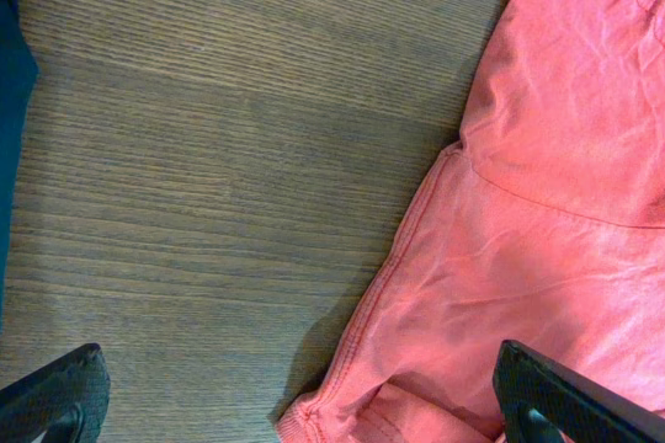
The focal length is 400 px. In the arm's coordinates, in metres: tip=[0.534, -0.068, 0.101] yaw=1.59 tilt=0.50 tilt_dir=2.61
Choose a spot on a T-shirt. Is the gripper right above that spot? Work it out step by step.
T-shirt: at (542, 257)
Where the gripper would land: (242, 282)
Error right in the image ≈ 0.184 m
Error up in the image ≈ 0.007 m
Image right, in the arm's axes = (cos(yaw), sin(yaw)) = (cos(1.59), sin(1.59)) = (-0.019, 1.000)
Image up, in the arm's axes = (-sin(yaw), cos(yaw)) = (-1.000, -0.019)
Move = error right · image right + error up · image up = 0.184 · (-0.019, 1.000) + 0.007 · (-1.000, -0.019) = (-0.010, 0.184) m
Goal = tip + move = (0.534, -0.068) + (-0.010, 0.184) = (0.524, 0.116) m
Length of the move = √((-0.010)² + 0.184²) = 0.184 m
Lined up (within 0.02 m)? 0.184 ≥ 0.02, so no
